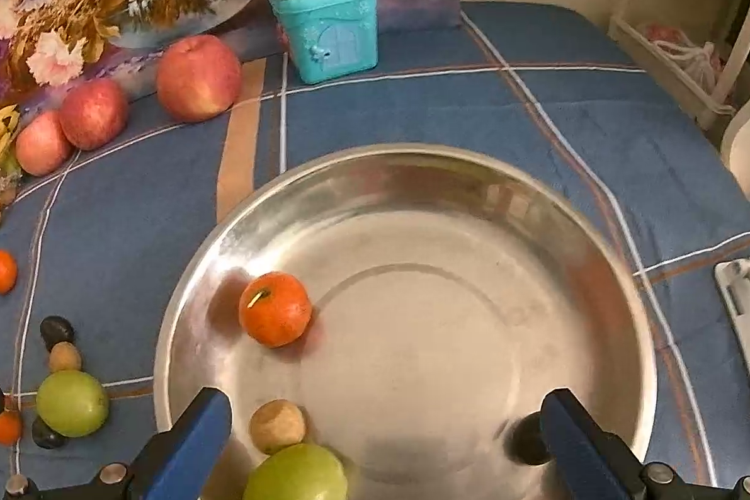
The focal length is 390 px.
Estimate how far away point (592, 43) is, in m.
0.327
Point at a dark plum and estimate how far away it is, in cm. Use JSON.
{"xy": [527, 440], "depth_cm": 14.8}
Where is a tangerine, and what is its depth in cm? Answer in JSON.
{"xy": [275, 309], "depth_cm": 17.0}
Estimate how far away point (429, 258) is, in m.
0.207
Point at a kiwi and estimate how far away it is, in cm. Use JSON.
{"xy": [276, 426], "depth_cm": 15.3}
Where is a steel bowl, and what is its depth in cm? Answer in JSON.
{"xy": [606, 254], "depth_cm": 16.7}
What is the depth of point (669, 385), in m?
0.164
